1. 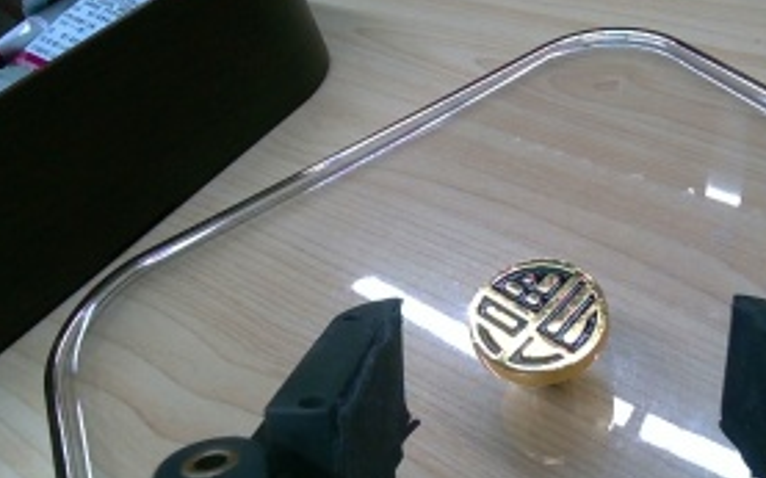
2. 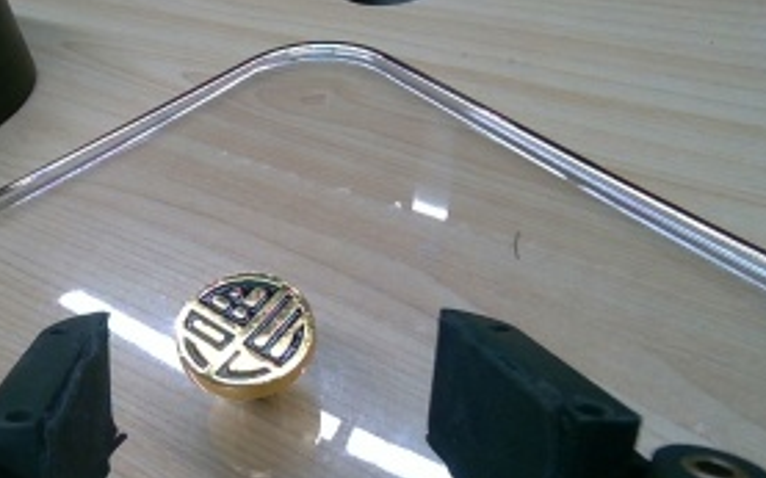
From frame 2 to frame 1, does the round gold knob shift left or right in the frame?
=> Right
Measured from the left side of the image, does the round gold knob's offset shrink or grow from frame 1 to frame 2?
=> Shrink
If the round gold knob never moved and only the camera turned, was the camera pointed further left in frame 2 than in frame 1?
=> No
